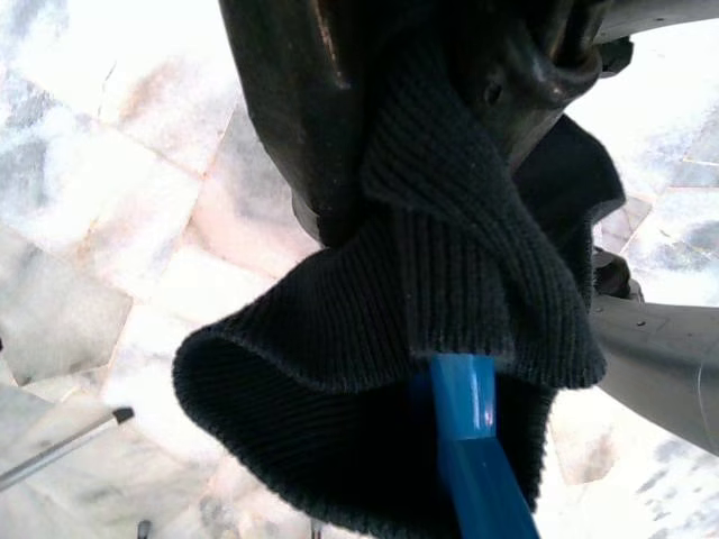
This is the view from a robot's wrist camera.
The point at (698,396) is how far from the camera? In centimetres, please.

24.1cm

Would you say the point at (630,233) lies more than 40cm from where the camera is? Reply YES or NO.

YES

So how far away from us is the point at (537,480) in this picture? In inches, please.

3.2in

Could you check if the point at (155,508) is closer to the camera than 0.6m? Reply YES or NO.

NO

